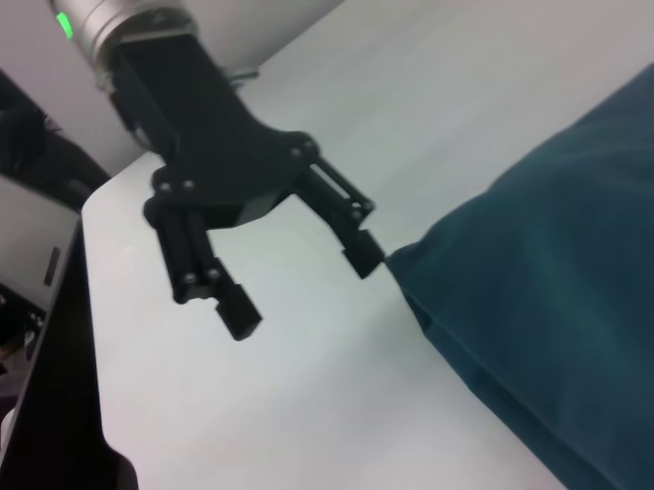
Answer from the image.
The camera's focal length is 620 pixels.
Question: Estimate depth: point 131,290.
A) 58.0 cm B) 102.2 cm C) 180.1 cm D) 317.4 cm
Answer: A

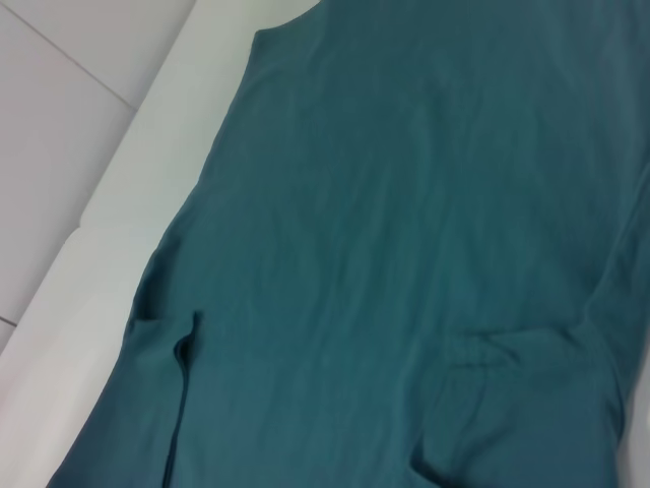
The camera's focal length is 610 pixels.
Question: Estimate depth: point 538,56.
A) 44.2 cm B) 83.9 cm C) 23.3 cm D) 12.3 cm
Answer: A

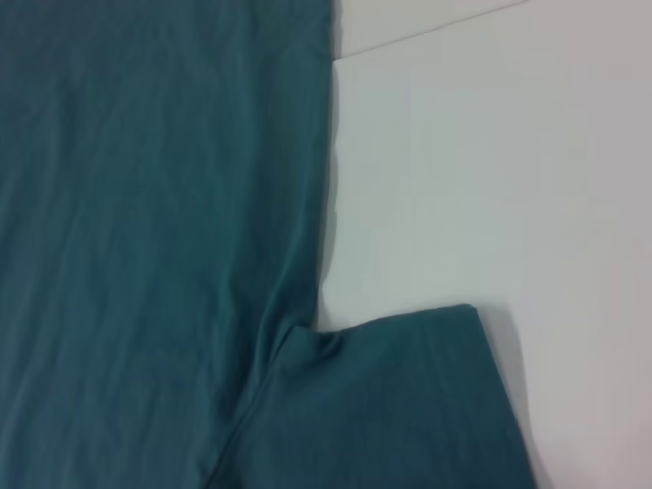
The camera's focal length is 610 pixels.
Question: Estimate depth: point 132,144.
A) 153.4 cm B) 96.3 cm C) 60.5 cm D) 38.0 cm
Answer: D

